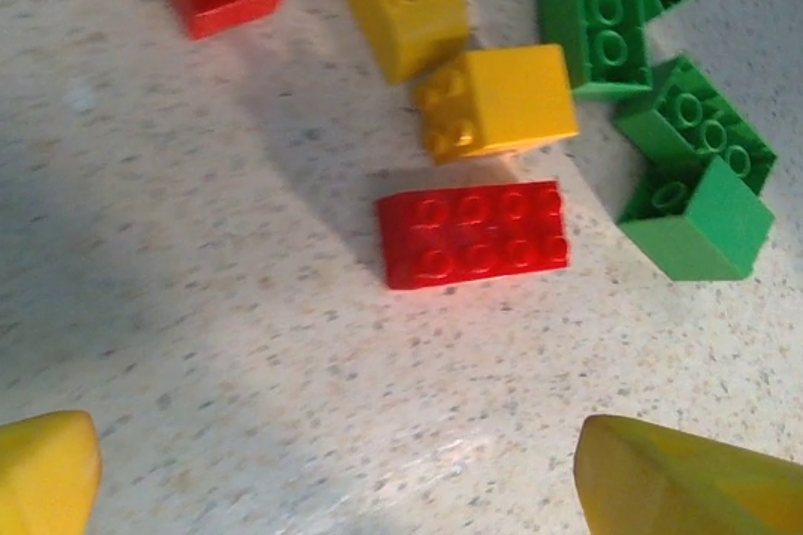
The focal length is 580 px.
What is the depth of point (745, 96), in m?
0.272
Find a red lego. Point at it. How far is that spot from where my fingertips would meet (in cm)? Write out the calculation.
Where the fingertips would meet: at (335, 446), depth ≈ 9.3 cm
Red lego: at (473, 233), depth ≈ 19.2 cm
Ahead = object depth − fingertip depth = 19.2 − 9.3 = 9.9 cm
Right of the fingertips ≈ 4.7 cm
Down from the fingertips ≈ -3.4 cm
Total distance = √(ahead² + right² + down²) = √(9.9² + 4.7² + (-3.4)²) = 11.5 cm
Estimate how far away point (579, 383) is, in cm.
22.5
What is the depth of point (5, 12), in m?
0.169
